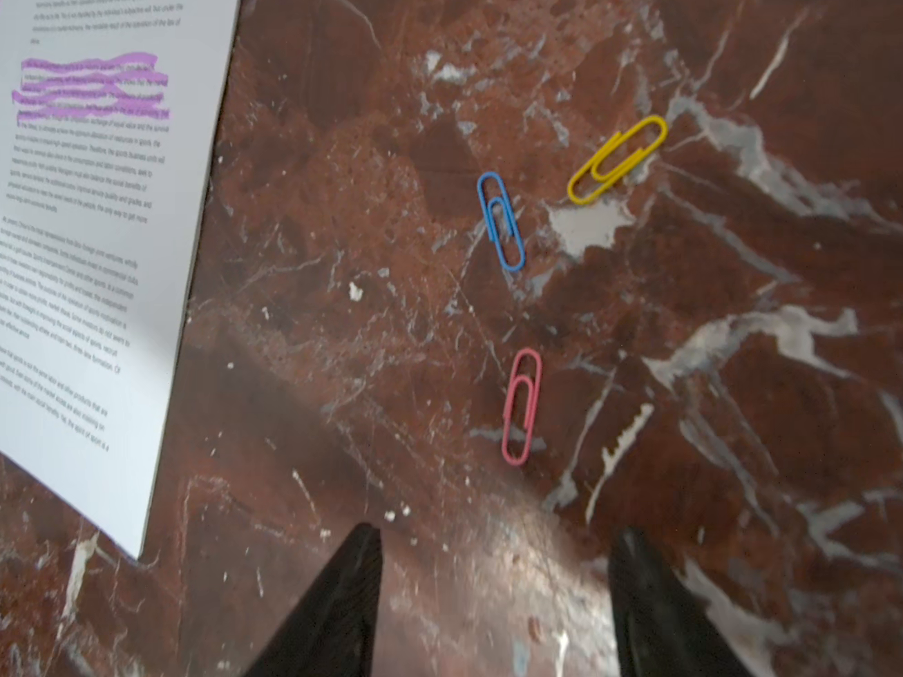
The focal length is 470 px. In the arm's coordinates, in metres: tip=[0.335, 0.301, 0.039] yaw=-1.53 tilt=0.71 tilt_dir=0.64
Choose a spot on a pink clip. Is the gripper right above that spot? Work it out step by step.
Pink clip: at (521, 407)
Where the gripper would land: (545, 499)
Offset right in the image ≈ -0.006 m
Offset up in the image ≈ 0.021 m
Image right, in the arm's axes = (cos(yaw), sin(yaw)) = (cos(-1.53), sin(-1.53)) = (0.041, -0.999)
Image up, in the arm's axes = (-sin(yaw), cos(yaw)) = (0.999, 0.041)
Move = offset right * image right + offset up * image up = -0.006 * (0.041, -0.999) + 0.021 * (0.999, 0.041) = (0.021, 0.007) m
Goal = tip + move = (0.335, 0.301) + (0.021, 0.007) = (0.356, 0.308) m
Distance to move = sqrt(0.021^2 + 0.007^2) = 0.022 m
Lined up (within 0.02 m)? 0.022 >= 0.02, so no
